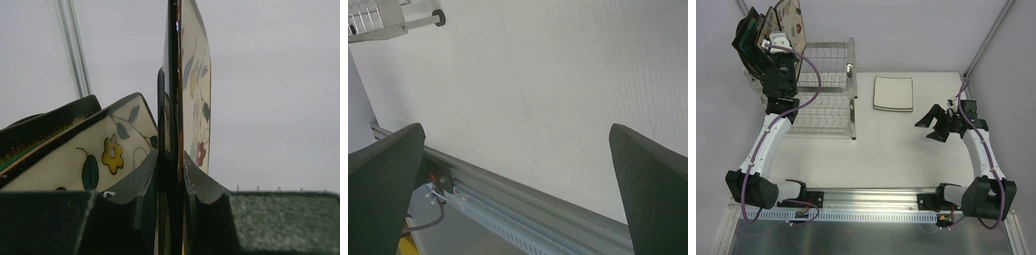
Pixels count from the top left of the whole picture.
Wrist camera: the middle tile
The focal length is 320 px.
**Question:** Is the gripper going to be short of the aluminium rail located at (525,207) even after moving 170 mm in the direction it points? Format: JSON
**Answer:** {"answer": false}

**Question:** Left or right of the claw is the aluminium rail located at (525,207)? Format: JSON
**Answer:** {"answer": "right"}

